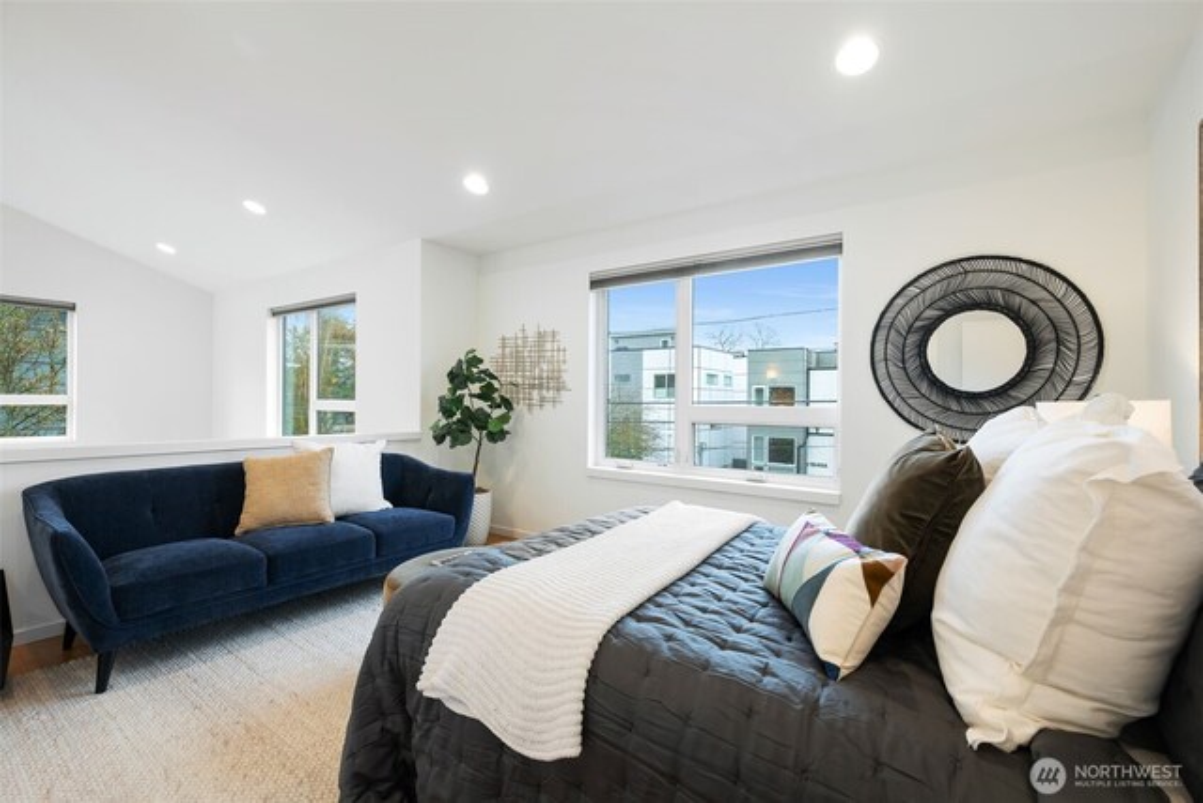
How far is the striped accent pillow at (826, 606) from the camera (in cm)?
103.1
